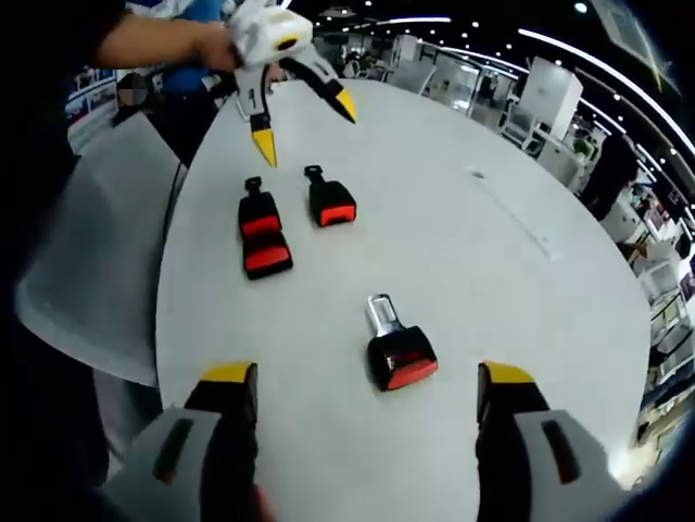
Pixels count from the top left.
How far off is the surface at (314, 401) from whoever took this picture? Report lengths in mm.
167 mm

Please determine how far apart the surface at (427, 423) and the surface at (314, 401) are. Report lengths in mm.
102 mm

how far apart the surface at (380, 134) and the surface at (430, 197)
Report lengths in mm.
285 mm

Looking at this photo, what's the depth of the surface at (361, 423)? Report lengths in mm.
159 mm

